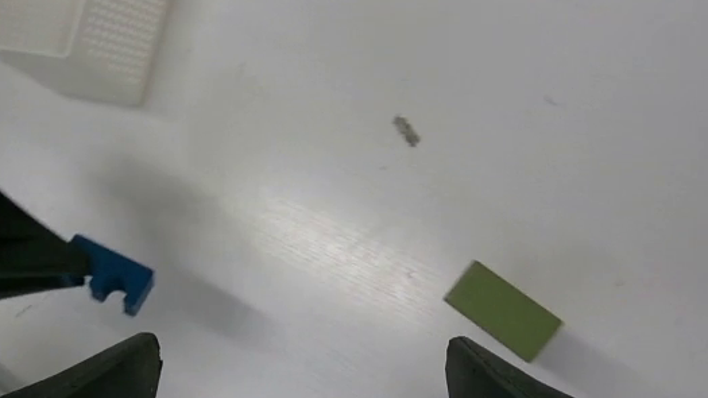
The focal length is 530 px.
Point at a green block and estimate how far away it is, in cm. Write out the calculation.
Pixel: (484, 297)
Edge pixels: (460, 279), (547, 343)
Apparent span = √((547 - 460)² + (343 - 279)²) = 108 px
True span ≈ 5.9 cm
Depth = focal length · true span / apparent span = 530 · 5.9 / 108 = 29.0 cm
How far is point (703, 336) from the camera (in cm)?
37.0
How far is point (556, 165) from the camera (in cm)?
41.2
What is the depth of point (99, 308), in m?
0.523
